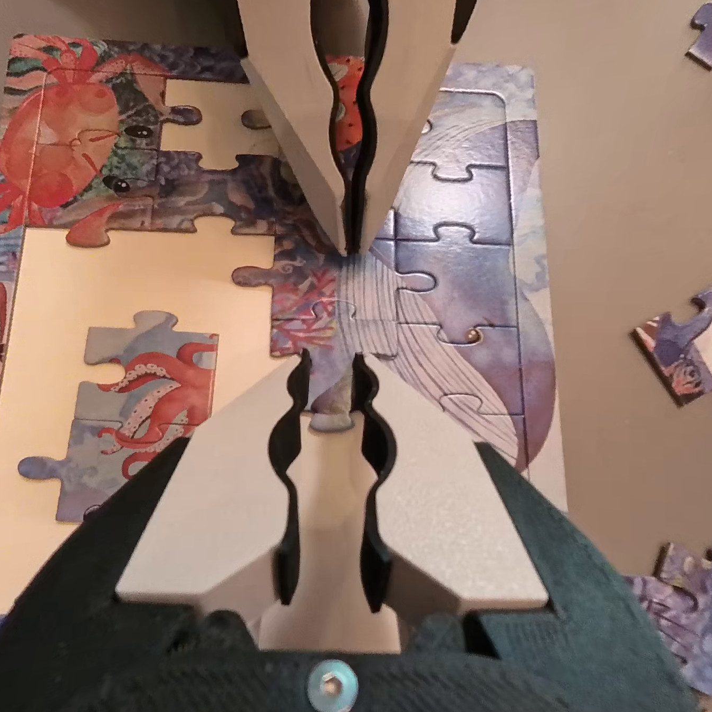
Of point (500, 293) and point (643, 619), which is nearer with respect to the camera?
point (643, 619)

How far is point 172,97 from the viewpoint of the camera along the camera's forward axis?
0.592 feet

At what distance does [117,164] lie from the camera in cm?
17.0

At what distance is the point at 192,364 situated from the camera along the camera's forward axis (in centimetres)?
15.2

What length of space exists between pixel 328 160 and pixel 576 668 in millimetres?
136

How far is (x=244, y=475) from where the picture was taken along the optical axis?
0.267 ft

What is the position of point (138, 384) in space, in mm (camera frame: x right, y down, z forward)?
(-78, 11, 148)

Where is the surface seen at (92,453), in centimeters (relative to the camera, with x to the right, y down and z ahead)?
(-9.2, 3.4, 13.9)

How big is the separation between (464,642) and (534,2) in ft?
0.852

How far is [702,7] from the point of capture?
0.719 feet

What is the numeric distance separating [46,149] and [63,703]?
0.635 feet

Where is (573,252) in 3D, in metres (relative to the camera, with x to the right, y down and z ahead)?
(0.086, -0.040, 0.181)

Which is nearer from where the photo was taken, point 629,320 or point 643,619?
point 643,619

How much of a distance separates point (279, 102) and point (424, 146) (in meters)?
0.078

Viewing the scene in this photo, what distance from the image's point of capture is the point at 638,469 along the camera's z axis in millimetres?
160

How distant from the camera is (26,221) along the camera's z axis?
0.160 meters

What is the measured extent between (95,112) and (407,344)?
15.6 cm

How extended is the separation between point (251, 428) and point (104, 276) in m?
0.105

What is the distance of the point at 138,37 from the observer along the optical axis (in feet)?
0.611

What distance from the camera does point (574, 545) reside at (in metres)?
0.071
